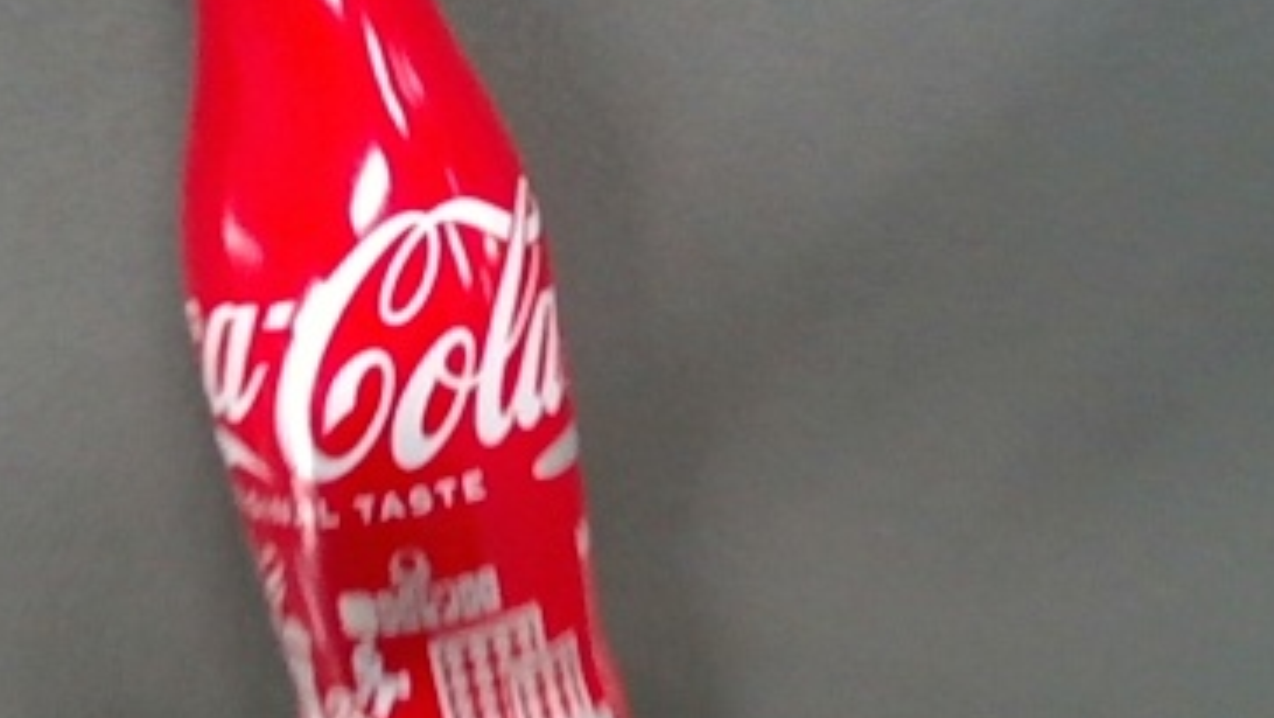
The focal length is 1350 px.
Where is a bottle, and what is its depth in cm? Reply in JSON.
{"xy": [369, 253], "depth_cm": 16.0}
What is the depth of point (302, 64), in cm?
15.9
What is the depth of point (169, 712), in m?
0.226
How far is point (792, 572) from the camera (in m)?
0.233
